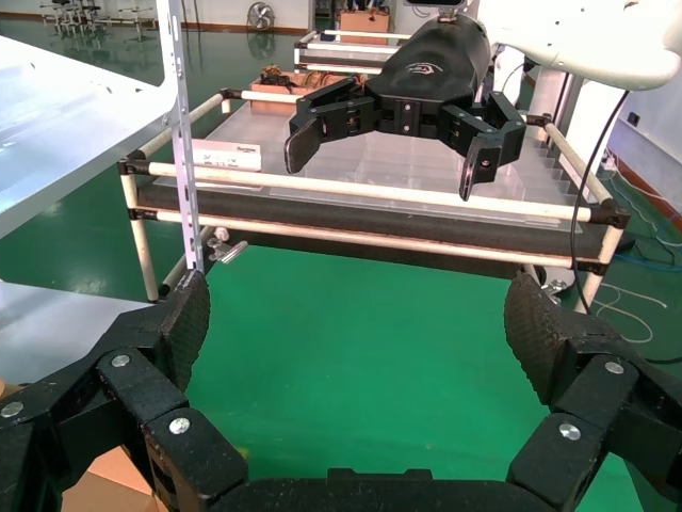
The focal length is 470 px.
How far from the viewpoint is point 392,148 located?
127.8cm

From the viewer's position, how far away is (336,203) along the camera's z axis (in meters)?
1.03

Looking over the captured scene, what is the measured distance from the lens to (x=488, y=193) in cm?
105.7

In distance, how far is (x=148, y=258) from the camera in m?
1.18

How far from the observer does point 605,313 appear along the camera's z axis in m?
2.02

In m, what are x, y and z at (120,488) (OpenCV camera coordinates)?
(-0.196, 0.206, 0.403)

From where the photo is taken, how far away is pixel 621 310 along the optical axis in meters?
2.03

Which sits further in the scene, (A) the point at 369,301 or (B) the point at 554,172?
(B) the point at 554,172

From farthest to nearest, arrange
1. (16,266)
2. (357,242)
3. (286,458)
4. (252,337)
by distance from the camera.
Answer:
(16,266) → (357,242) → (252,337) → (286,458)

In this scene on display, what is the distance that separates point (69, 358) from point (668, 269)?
2620 millimetres

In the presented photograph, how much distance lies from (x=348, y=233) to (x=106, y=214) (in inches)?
81.52

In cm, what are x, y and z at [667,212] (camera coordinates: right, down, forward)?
(191.2, -25.3, 272.4)

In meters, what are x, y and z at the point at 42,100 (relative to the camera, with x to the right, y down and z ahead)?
(-0.391, -0.203, 0.598)

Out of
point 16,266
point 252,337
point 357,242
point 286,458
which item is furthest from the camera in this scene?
point 16,266

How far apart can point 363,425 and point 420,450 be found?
0.228 feet

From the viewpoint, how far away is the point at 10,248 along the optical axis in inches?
89.55

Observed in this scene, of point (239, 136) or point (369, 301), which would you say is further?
point (239, 136)

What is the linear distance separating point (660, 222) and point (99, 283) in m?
3.07

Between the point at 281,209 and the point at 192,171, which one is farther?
the point at 281,209

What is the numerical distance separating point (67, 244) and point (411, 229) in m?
2.04

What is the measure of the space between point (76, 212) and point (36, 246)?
1.156ft

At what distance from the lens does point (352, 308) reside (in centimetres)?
71.1

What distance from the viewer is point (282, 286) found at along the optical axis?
0.74 metres
